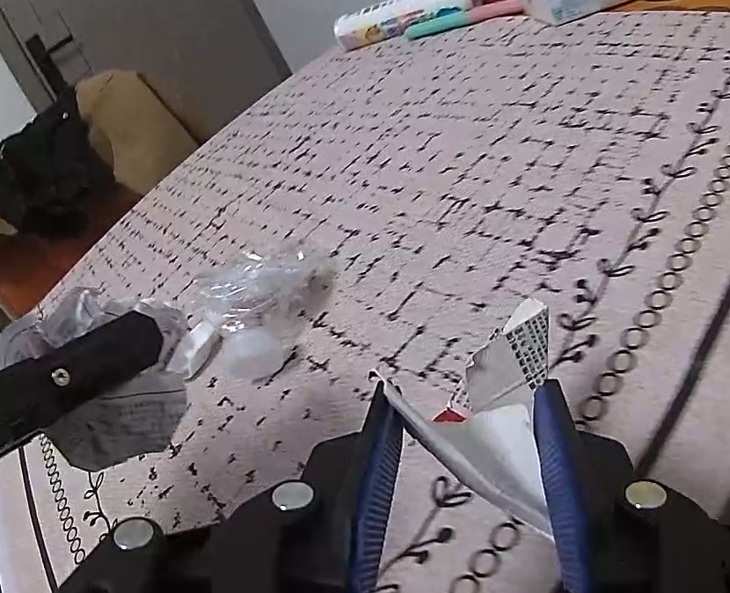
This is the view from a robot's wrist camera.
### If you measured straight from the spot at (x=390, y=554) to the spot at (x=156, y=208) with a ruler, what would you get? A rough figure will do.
52 cm

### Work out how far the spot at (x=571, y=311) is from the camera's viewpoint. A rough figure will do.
22 cm

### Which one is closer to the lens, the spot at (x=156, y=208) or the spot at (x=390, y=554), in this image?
The spot at (x=390, y=554)

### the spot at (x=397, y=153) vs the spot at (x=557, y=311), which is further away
The spot at (x=397, y=153)

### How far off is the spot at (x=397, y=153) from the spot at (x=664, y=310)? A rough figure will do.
26 cm

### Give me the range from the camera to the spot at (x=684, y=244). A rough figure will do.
22 cm

